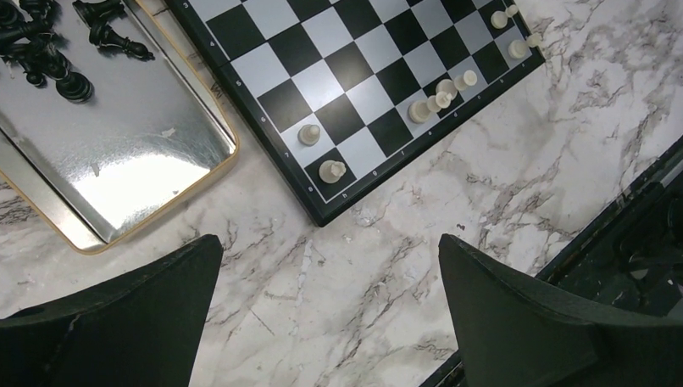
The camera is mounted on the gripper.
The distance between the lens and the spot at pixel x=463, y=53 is 331 millimeters.
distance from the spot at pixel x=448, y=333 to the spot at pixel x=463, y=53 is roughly 256 millimeters
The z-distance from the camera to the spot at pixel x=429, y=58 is 320 millimeters.
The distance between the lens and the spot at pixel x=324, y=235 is 305 millimeters.
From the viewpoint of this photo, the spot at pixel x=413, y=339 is 325 millimeters away.
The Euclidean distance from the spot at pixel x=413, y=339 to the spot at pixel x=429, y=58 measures 249 millimeters.
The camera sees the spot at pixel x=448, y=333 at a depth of 336 millimeters.
